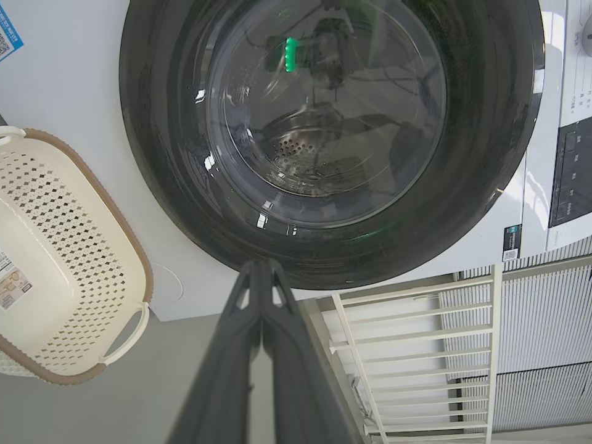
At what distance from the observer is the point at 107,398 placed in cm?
46.1

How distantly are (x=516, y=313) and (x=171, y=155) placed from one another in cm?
175.7

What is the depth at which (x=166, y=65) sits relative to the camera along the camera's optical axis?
12.25 inches

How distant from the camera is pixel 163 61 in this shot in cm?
30.8

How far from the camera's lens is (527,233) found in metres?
0.418

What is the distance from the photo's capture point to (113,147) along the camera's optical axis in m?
0.392

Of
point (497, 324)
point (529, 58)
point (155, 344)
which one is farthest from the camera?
point (497, 324)

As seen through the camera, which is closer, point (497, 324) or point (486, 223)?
point (486, 223)

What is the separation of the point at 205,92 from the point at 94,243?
0.942ft

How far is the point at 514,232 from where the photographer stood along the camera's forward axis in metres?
0.419

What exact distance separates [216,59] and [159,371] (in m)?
0.585

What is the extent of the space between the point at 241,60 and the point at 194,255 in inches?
12.05

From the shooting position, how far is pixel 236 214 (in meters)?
0.413

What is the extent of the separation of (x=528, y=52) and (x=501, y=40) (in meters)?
0.027

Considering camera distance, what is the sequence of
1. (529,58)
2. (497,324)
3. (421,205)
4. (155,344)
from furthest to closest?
(497,324) → (155,344) → (421,205) → (529,58)

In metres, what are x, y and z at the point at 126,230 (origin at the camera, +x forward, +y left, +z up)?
(0.427, 0.255, -0.014)

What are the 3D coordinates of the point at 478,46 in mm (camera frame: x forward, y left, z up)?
(294, -177, 170)

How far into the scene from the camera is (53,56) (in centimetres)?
33.1

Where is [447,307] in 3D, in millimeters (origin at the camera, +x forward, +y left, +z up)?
(1586, -763, -434)

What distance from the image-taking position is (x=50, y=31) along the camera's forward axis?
315mm

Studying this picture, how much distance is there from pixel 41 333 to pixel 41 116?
0.994 feet

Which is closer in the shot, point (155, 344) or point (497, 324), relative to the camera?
point (155, 344)

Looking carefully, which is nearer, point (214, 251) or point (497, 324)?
point (214, 251)
